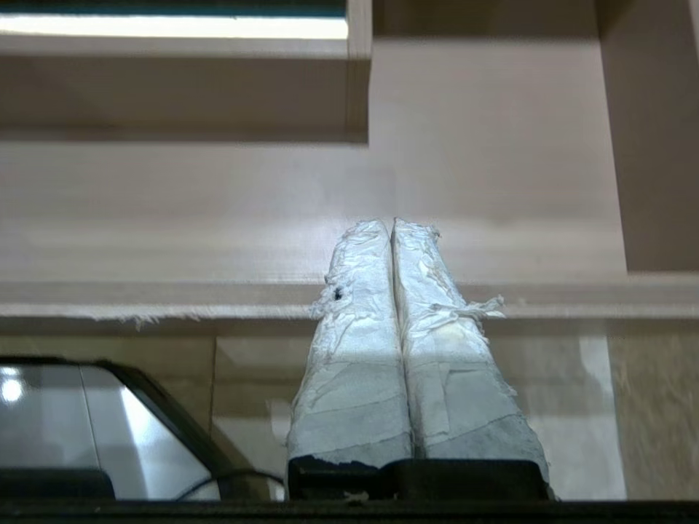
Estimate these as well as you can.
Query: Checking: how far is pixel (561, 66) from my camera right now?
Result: Roughly 475mm
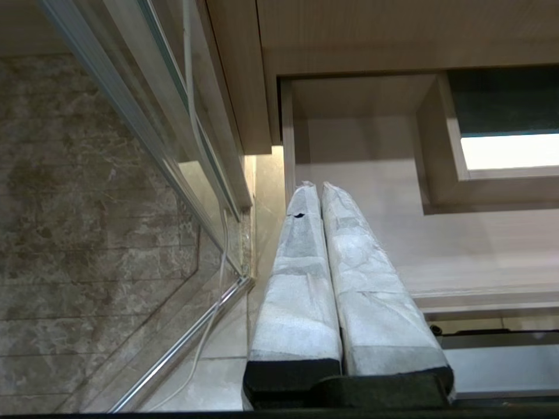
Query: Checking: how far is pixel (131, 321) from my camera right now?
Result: Roughly 830mm
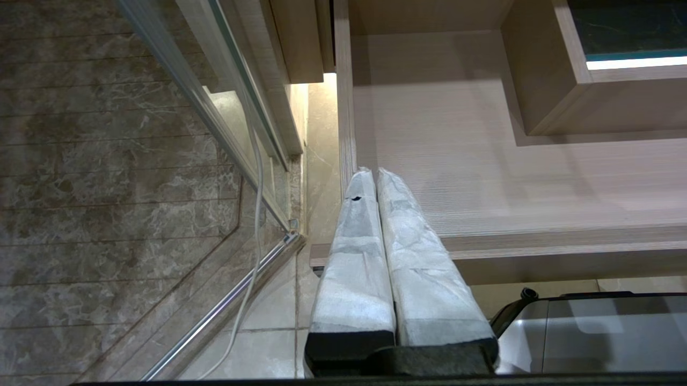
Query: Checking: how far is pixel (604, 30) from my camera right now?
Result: Roughly 580mm
